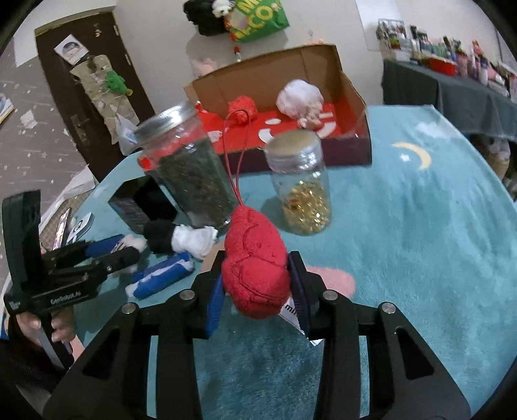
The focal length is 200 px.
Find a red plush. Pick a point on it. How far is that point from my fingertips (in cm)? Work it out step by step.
Where the fingertips would meet: pixel (258, 261), depth: about 12.9 cm
Red plush: pixel (255, 265), depth: about 9.9 cm
Forward = object depth - fingertip depth = 9.9 - 12.9 = -3.0 cm
Right of the fingertips: about -0.2 cm
Down from the fingertips: about -0.6 cm
Straight-line distance = sqrt(forward^2 + right^2 + down^2) = sqrt((-3.0)^2 + (-0.2)^2 + (-0.6)^2) = 3.1 cm
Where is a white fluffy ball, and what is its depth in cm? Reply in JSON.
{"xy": [299, 97], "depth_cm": 31.8}
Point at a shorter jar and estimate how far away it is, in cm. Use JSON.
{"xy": [300, 184], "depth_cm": 13.4}
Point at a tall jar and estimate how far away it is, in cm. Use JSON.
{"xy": [191, 168], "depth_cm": 14.9}
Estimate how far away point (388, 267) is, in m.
0.118
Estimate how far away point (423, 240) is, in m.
0.118
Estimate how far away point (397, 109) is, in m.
0.298
